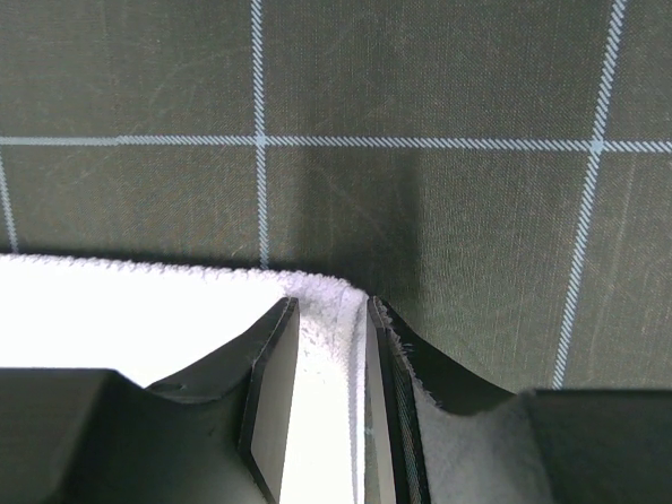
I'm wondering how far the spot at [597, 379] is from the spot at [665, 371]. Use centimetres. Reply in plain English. The spot at [665, 371] and the spot at [597, 379] sit about 2.0 centimetres from each other.
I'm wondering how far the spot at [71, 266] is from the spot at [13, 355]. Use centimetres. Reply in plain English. The spot at [13, 355] and the spot at [71, 266] sit about 5.2 centimetres from each other.
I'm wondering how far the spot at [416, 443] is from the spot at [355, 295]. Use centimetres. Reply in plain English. The spot at [355, 295] and the spot at [416, 443] sit about 8.9 centimetres from each other.
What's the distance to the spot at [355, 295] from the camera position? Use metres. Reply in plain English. The spot at [355, 295] is at a depth of 0.152 metres.
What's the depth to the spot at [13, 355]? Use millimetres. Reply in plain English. In this image, the depth of the spot at [13, 355] is roughly 186 millimetres.
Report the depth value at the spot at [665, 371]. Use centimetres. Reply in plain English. Looking through the camera, the spot at [665, 371] is about 14.2 centimetres away.
